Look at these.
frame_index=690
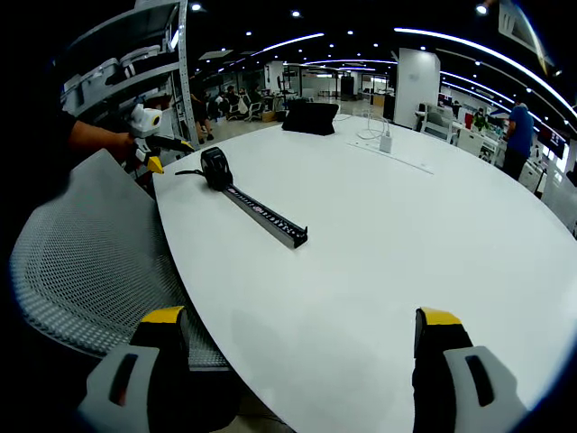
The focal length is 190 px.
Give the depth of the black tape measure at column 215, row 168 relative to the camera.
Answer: roughly 36.0 cm
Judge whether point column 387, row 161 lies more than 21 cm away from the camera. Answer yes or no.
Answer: yes
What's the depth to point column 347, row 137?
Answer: roughly 65.9 cm
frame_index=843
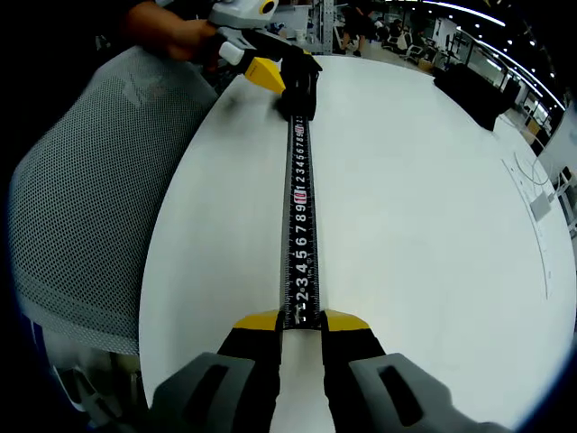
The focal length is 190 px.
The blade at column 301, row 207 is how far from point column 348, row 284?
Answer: roughly 7.0 cm
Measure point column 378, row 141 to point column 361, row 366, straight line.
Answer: roughly 23.0 cm
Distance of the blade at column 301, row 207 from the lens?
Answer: roughly 15.3 cm
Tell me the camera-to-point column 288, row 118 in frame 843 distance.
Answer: roughly 22.5 cm
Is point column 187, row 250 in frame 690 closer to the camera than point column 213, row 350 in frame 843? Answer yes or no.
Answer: no
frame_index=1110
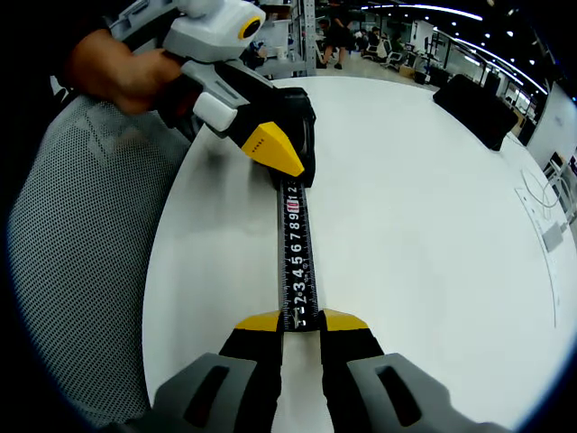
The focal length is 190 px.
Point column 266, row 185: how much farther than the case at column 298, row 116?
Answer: roughly 5.5 cm
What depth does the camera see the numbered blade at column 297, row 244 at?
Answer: roughly 13.8 cm
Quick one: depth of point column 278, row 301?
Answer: roughly 13.0 cm
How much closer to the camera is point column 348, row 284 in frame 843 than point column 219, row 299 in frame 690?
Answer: 6.4 cm
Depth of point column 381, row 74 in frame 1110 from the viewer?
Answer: roughly 277.7 cm
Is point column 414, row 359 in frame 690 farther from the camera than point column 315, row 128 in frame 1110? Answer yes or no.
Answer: no
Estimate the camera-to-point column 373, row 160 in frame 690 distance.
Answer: roughly 48.2 cm
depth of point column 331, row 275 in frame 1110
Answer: roughly 13.9 cm
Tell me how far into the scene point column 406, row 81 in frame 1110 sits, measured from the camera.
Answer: roughly 265.9 cm
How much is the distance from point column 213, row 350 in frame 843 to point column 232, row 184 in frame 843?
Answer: roughly 15.4 cm
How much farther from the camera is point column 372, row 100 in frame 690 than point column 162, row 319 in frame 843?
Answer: 479.7 cm
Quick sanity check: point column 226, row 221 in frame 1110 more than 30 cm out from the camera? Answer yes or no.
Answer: no
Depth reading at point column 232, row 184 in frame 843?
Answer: roughly 18.4 cm
